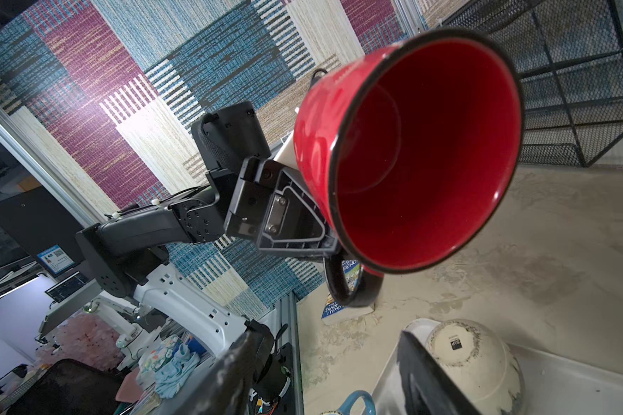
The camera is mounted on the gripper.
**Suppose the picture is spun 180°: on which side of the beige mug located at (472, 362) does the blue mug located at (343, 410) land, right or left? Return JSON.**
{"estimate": "right"}

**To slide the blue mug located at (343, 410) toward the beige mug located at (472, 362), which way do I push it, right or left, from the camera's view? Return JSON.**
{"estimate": "right"}

